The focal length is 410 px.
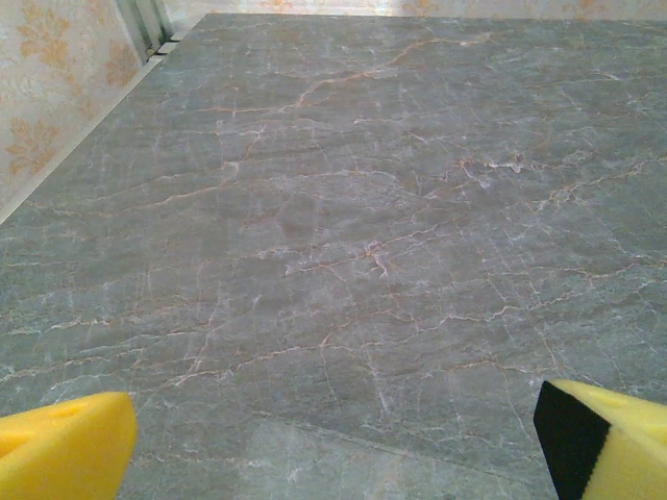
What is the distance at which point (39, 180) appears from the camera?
27.2 centimetres

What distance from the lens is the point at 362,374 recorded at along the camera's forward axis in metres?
0.171

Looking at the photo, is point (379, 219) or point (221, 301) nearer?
point (221, 301)

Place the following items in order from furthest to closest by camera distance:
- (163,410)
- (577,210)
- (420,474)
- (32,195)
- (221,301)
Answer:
(32,195)
(577,210)
(221,301)
(163,410)
(420,474)

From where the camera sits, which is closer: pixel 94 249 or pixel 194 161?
pixel 94 249

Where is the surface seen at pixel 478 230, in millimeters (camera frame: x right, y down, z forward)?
(79, -11, 216)

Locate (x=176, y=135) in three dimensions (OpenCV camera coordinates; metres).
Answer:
(-0.108, -0.082, 0.291)

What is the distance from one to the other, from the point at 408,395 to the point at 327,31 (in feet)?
1.127

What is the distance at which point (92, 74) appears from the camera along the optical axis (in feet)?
1.296

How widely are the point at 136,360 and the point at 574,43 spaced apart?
0.398m

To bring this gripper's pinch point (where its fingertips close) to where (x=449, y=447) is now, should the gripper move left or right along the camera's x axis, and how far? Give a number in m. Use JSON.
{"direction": "right", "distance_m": 0.044}

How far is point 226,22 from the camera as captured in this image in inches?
16.24

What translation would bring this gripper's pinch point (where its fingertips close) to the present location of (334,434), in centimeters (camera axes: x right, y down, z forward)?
(0.1, 3.6, 6.3)

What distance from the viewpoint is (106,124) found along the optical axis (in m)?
0.307

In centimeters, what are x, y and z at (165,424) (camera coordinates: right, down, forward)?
(-6.6, 7.0, 16.3)

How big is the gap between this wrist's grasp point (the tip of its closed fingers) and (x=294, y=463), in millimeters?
74

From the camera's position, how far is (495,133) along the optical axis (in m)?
0.268

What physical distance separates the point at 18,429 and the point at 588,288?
21.2 cm

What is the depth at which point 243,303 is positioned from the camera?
0.197 meters

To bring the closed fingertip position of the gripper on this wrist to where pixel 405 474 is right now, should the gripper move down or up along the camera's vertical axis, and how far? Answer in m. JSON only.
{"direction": "down", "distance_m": 0.046}

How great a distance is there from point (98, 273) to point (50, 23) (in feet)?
0.887

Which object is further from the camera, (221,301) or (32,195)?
(32,195)

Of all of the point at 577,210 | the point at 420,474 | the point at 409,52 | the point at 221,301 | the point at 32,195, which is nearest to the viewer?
the point at 420,474

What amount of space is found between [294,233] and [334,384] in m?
0.087

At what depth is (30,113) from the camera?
0.339 meters

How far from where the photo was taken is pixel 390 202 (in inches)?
9.21

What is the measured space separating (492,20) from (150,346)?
1.294 feet
